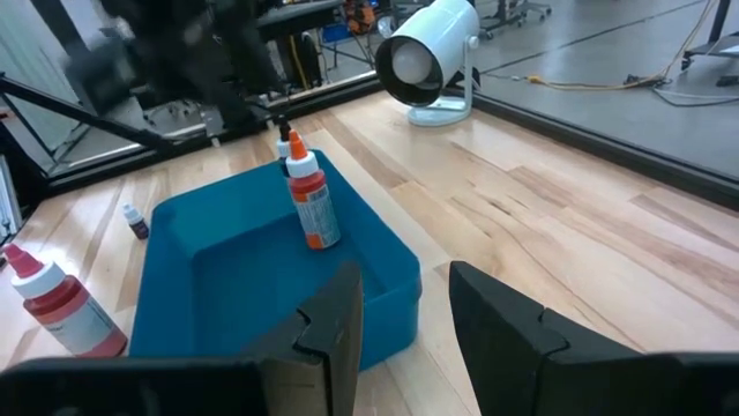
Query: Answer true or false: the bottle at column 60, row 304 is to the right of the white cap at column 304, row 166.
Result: false
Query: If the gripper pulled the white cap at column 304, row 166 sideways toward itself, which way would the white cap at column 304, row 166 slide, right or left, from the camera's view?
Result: right
